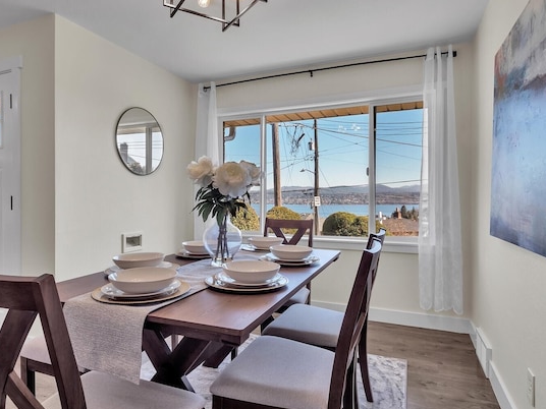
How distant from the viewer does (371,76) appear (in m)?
3.36

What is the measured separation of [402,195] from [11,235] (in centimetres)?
327

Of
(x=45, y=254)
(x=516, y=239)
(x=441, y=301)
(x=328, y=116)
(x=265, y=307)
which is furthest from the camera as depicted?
(x=328, y=116)

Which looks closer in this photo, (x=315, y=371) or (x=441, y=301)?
(x=315, y=371)

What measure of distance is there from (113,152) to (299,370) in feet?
8.09

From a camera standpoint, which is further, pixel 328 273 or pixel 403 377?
pixel 328 273

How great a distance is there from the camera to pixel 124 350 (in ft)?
3.15

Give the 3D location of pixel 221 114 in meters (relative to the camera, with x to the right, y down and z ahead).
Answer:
(-0.57, -0.98, 3.93)

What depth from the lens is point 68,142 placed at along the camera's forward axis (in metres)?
2.57

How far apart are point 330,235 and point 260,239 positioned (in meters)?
1.38

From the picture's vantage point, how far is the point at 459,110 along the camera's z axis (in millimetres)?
3072

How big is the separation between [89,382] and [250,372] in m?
0.53

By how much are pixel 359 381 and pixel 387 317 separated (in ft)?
3.96

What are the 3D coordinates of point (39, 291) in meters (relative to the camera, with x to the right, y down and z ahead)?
(-0.44, 0.17, 0.65)

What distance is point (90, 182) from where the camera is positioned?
2.74m

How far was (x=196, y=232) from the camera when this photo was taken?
3821mm

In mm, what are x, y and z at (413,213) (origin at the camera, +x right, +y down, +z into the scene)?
(1261, 82, 3291)

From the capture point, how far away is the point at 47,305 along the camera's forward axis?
0.66 metres

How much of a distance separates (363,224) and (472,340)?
50.9 inches

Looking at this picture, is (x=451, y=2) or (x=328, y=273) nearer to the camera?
(x=451, y=2)

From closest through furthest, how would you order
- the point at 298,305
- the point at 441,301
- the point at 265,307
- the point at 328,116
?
the point at 265,307, the point at 298,305, the point at 441,301, the point at 328,116

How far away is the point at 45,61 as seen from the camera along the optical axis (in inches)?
99.2

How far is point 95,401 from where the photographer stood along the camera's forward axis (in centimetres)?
101
